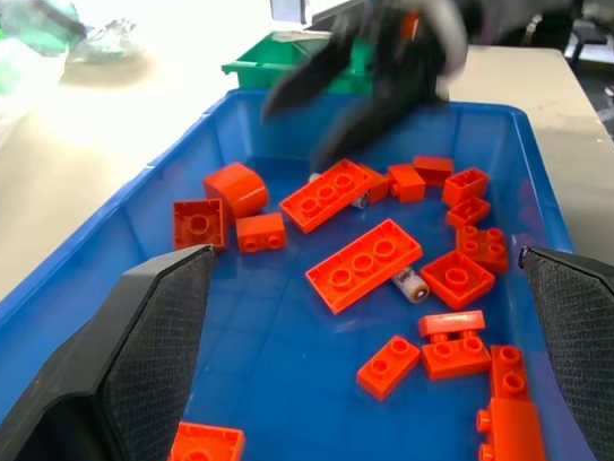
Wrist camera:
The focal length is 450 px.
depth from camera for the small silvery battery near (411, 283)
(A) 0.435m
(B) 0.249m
(B)
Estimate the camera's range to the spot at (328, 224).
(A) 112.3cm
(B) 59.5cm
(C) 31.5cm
(C)
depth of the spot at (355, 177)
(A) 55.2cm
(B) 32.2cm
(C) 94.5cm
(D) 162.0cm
(B)
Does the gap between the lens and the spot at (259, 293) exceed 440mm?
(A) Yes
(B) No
(B)
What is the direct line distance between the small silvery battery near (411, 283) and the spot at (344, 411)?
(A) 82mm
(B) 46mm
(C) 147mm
(A)
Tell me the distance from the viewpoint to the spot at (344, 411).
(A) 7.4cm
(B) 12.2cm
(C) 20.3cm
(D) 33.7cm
(C)
